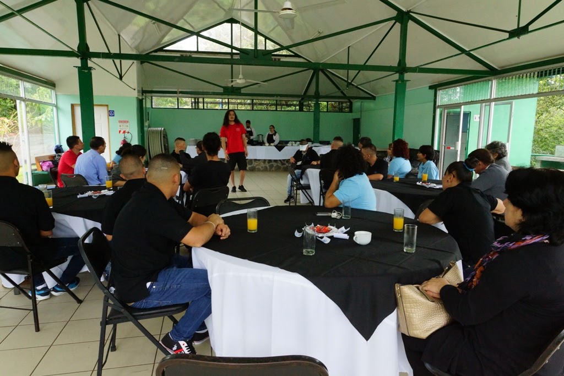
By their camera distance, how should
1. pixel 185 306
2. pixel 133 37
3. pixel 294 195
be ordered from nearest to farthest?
1. pixel 185 306
2. pixel 294 195
3. pixel 133 37

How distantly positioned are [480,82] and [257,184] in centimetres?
636

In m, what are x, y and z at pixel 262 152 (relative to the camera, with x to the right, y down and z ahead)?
(-0.65, -1.19, 12.09)

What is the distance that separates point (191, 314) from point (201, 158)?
11.7ft

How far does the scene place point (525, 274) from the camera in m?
1.28

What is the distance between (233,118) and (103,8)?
4.14 metres

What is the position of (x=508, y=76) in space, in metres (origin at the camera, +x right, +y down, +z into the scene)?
(5.26, -2.60, 8.47)

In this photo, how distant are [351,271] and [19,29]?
8598 mm

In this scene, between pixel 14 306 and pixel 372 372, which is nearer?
pixel 372 372

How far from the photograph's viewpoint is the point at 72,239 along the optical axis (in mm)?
3064

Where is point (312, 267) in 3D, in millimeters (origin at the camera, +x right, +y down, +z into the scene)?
(146, 380, 1734)

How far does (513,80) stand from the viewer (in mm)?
8328

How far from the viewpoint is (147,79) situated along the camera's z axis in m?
14.3

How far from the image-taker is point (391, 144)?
620cm

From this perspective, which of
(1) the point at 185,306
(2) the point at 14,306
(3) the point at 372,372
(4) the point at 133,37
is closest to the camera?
(3) the point at 372,372

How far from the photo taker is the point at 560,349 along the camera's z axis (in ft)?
4.38

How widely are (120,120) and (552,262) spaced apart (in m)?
12.3

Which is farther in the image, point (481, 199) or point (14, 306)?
point (14, 306)

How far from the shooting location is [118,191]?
8.80ft

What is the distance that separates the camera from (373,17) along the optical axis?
8336mm

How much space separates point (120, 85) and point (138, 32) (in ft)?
6.44

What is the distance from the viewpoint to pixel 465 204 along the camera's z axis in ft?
8.07

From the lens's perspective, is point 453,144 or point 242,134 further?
point 453,144
